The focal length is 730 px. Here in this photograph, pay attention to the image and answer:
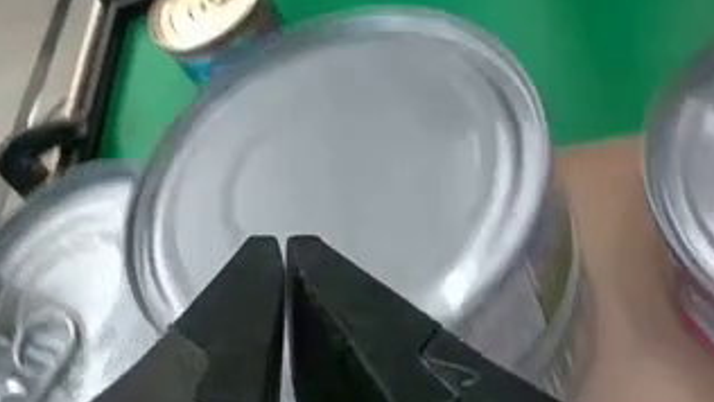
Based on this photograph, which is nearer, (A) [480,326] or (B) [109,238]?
(A) [480,326]

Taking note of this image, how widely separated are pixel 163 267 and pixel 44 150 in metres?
0.38

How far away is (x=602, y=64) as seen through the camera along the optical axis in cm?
39.3

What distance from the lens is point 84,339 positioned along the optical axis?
0.590 feet

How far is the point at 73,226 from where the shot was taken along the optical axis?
203 mm

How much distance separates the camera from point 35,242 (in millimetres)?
205

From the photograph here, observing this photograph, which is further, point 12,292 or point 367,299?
point 12,292

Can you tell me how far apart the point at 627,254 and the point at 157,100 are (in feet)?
1.26

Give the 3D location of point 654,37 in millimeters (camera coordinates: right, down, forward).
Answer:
(145, -83, 391)

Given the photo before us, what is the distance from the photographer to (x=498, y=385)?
6.8cm

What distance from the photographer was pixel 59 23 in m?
2.18

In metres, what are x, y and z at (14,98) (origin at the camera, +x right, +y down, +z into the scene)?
(-1.028, -0.305, 2.047)

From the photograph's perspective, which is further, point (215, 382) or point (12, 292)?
point (12, 292)

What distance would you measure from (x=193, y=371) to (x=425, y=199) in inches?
2.77

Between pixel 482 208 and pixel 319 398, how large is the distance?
0.05 m

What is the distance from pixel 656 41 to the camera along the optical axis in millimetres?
389

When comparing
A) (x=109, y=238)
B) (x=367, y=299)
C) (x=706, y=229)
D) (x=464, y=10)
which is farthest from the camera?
(x=464, y=10)

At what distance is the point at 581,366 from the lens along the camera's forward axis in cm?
16.5

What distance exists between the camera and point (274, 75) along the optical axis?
157mm

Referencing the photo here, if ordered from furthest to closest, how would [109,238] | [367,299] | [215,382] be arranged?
[109,238] → [367,299] → [215,382]

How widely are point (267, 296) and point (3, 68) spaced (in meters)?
2.40

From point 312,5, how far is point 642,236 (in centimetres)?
35.2

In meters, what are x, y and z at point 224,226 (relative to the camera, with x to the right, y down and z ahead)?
(-0.026, 0.005, 0.140)
